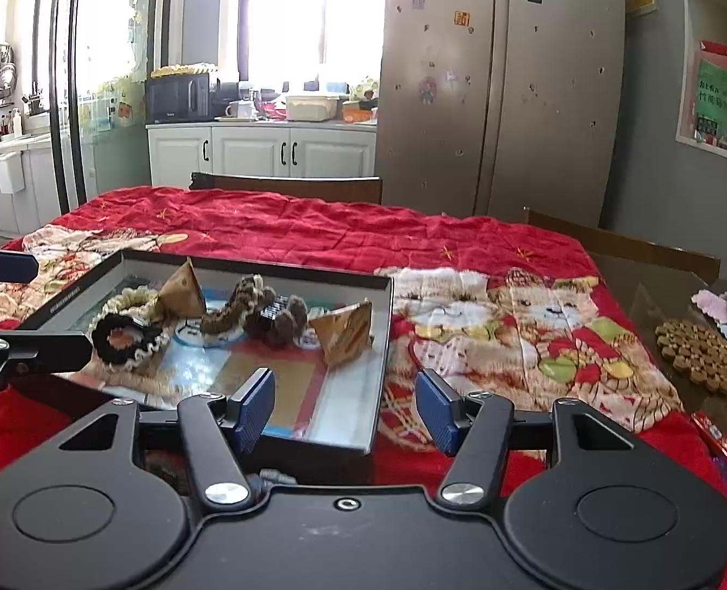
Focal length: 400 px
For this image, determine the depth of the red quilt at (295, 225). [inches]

Approximately 23.2 inches.

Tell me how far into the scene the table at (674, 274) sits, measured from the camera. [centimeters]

59.2 centimeters or so.

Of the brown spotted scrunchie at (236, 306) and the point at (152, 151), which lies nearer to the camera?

The brown spotted scrunchie at (236, 306) is in front.

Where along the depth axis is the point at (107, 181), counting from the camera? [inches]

The camera is 73.1 inches from the point at (107, 181).

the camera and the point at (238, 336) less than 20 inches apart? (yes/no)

yes

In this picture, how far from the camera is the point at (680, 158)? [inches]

About 34.9 inches.

